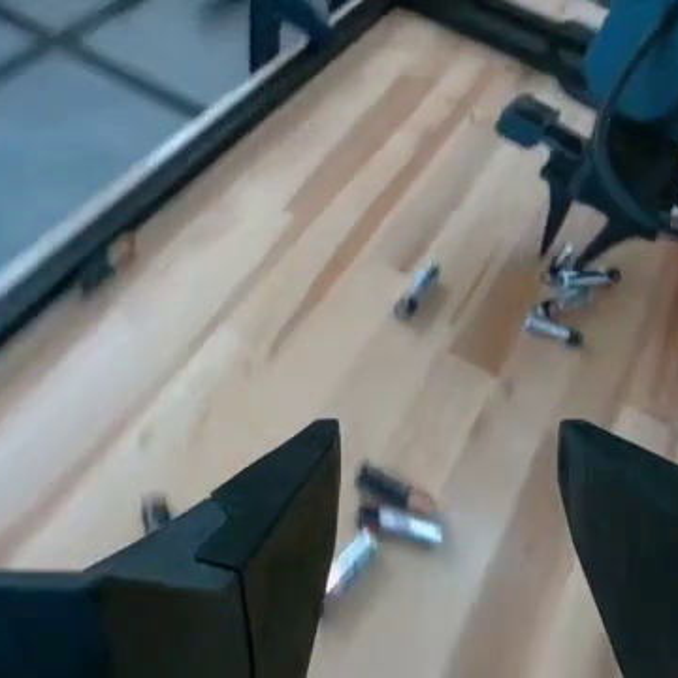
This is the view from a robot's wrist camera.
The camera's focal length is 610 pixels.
Looking at this image, if the gripper moves 8.6 cm forward, will the fingertips stop short of the silvery battery at (355, 558)? Answer yes or no.
Yes
Give the sideways direction in the photo in which the silvery battery at (355, 558) must be moved to align with the gripper.
Right
